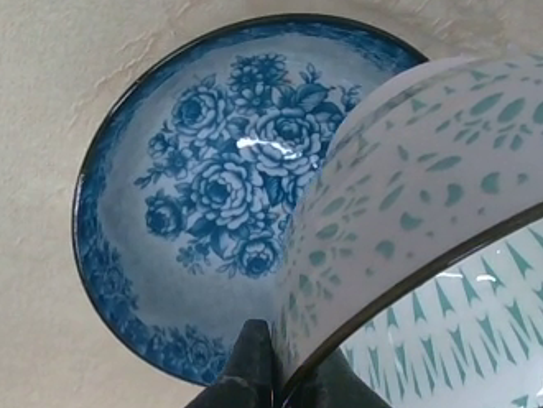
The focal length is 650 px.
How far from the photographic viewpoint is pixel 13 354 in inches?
9.80

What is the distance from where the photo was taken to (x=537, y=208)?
0.284 feet

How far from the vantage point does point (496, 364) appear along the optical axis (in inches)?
6.67

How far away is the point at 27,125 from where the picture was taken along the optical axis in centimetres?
21.1

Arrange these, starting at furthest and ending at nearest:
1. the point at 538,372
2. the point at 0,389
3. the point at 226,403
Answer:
the point at 0,389, the point at 538,372, the point at 226,403

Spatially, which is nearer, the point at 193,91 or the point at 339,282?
the point at 339,282

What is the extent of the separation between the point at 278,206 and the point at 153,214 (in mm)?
41

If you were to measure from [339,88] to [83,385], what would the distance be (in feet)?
0.528

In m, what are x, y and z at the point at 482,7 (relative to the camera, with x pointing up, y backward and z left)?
(0.067, -0.224, -0.072)

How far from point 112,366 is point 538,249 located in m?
0.173

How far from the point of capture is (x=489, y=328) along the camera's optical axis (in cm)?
17.2

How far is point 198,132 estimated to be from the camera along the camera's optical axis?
19.4 cm

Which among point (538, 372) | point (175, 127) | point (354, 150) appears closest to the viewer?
point (354, 150)

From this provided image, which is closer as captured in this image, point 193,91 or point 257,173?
point 193,91

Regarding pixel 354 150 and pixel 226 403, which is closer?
pixel 226 403

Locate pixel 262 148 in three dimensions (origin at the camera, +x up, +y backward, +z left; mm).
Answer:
(17, -205, 3)

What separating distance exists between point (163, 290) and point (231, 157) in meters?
0.046

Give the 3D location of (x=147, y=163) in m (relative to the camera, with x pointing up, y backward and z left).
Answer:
(0.011, -0.192, 0.036)

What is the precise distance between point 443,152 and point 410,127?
0.012 meters

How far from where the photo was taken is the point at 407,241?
0.094 m

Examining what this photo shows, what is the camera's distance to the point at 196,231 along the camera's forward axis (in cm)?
20.7

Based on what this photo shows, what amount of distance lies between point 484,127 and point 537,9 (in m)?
0.151

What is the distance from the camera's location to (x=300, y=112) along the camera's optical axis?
0.202m
